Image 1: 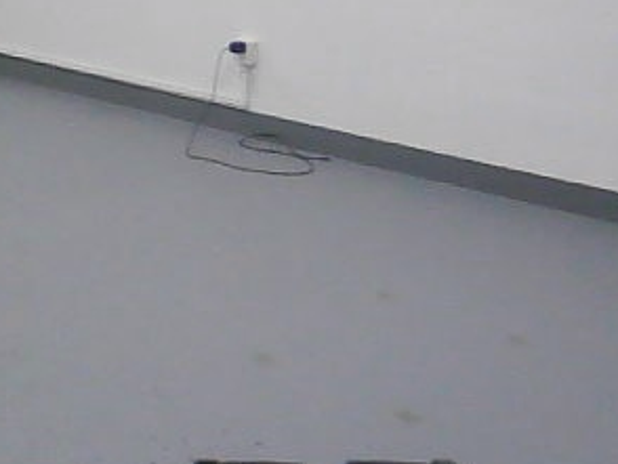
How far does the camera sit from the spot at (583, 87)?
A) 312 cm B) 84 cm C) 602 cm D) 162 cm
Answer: A)
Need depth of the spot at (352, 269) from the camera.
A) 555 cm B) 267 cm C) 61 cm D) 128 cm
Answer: B)
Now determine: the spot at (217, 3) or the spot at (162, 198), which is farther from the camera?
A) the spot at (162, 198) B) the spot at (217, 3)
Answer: B)
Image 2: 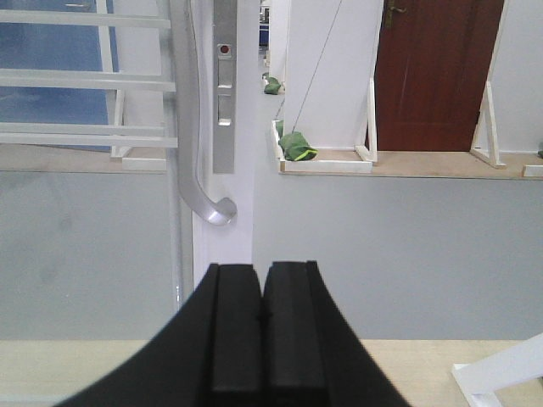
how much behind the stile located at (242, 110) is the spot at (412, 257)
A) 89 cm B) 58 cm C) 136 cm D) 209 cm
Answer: C)
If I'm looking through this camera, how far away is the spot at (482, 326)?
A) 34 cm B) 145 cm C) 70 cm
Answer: B)
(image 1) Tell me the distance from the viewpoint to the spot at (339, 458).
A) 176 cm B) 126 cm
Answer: A)
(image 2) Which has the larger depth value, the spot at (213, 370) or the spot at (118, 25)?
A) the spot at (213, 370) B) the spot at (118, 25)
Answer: B)
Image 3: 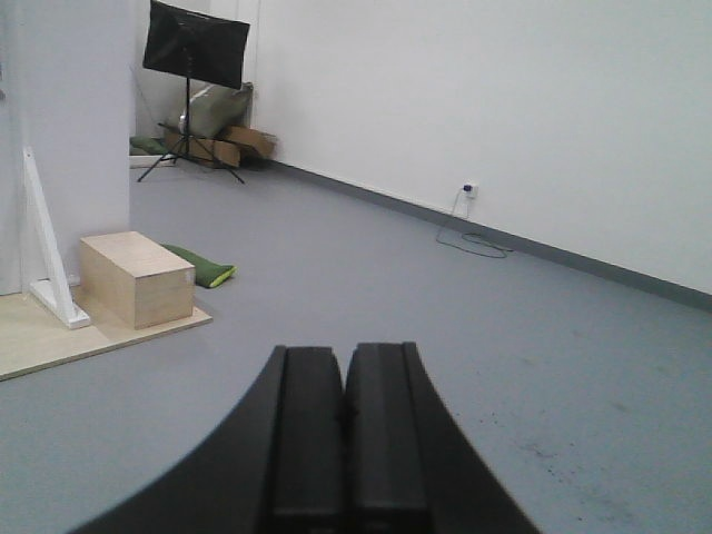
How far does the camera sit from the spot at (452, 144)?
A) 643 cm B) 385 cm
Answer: B)
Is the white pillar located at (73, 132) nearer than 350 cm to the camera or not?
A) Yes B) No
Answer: A)
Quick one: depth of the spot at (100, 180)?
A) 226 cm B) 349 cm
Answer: A)
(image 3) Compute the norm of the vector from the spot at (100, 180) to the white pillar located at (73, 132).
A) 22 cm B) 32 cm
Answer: A)
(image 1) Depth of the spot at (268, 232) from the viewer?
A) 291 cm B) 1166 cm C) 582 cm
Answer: A)
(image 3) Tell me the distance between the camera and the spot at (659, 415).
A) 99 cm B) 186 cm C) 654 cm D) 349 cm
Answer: B)
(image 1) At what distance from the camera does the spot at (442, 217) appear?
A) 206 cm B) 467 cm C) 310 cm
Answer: C)
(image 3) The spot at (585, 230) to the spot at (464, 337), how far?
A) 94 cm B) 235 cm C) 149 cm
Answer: C)
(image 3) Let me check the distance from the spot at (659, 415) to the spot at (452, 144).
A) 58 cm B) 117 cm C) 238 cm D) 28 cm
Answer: C)
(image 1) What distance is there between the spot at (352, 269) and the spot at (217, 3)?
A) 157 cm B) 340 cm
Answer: A)
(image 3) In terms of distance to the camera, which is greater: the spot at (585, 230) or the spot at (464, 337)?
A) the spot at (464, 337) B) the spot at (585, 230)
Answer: B)
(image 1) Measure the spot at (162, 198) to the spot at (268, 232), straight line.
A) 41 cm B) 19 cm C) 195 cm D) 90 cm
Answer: A)
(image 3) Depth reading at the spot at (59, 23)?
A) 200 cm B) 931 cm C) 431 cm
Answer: A)
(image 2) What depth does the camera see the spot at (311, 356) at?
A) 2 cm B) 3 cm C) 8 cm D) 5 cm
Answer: C)
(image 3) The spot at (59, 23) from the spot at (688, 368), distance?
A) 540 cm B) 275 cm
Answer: B)
